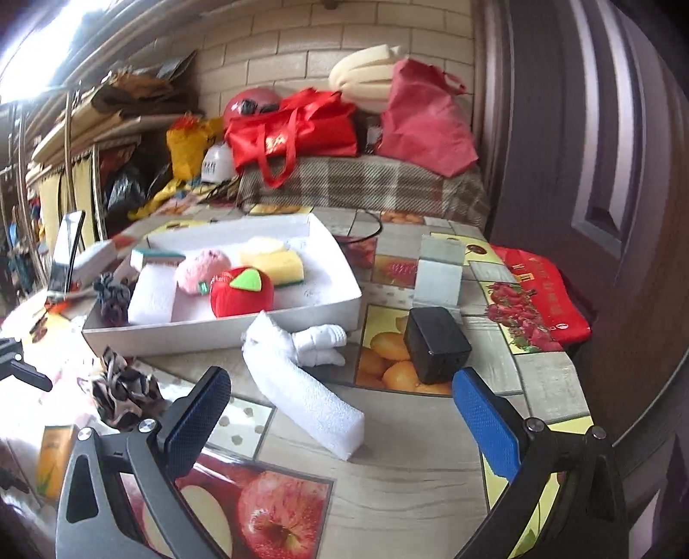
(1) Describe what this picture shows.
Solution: A gripper with blue-padded jaws reaches over a table with a fruit-patterned cover, holding a white box of small soft items, a white foam-like piece and a black box, with red bags against a brick-patterned wall behind.
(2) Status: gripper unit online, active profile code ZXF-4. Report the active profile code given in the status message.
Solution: ZXF-4
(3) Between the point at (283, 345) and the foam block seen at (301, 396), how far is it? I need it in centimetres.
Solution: About 6.1 cm
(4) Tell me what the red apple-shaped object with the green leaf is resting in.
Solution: The red apple-shaped object is in the shallow white box.
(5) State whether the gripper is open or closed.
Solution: The gripper is open.
